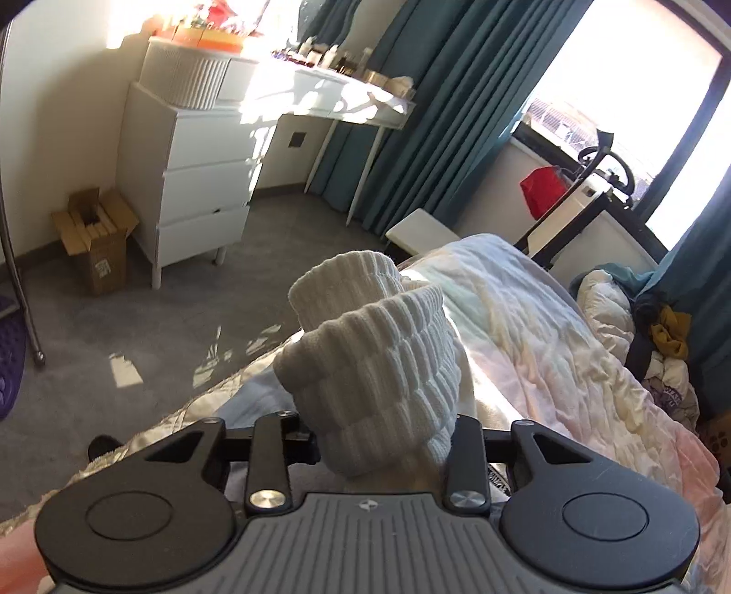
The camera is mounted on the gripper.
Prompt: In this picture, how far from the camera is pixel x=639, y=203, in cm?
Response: 126.0

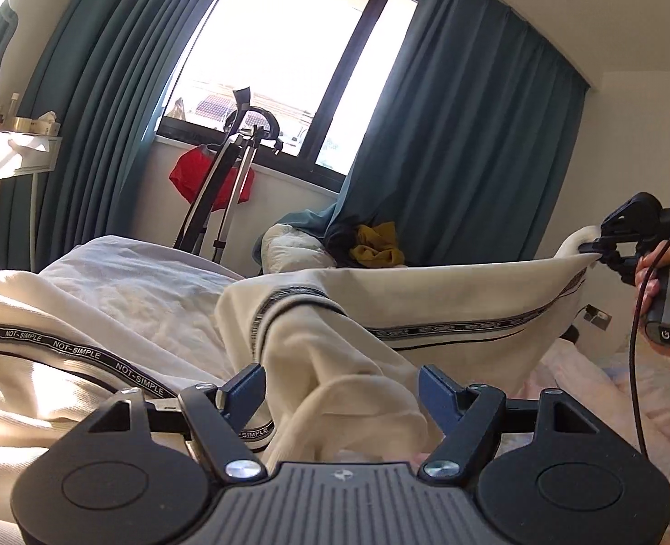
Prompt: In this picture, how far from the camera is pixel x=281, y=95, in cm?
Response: 160.4

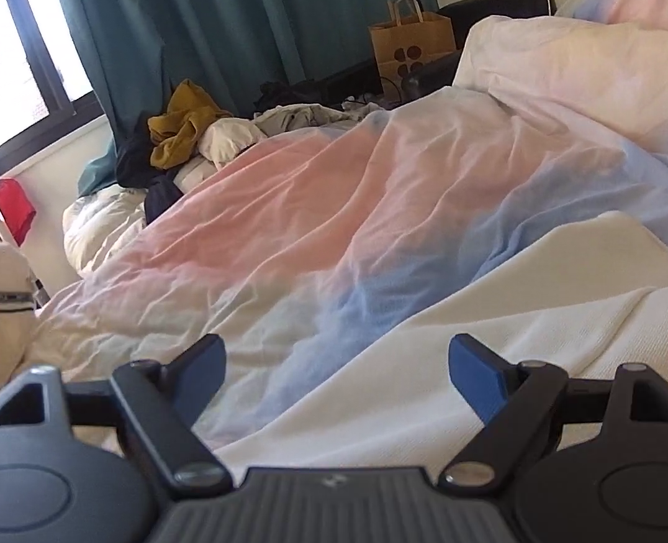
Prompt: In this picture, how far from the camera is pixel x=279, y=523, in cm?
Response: 4.9

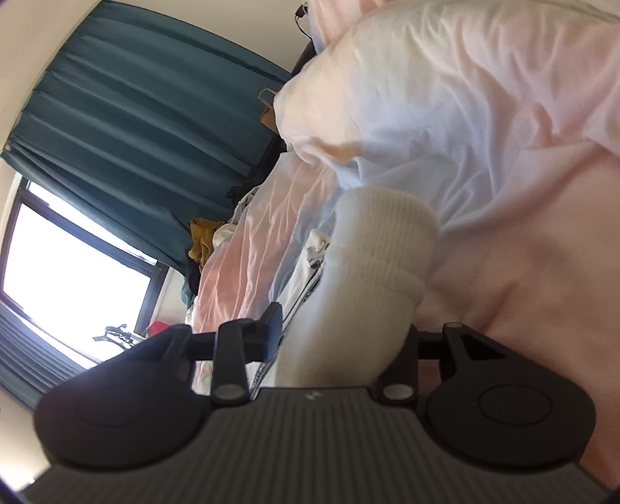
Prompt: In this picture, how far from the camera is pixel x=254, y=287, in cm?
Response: 41.5

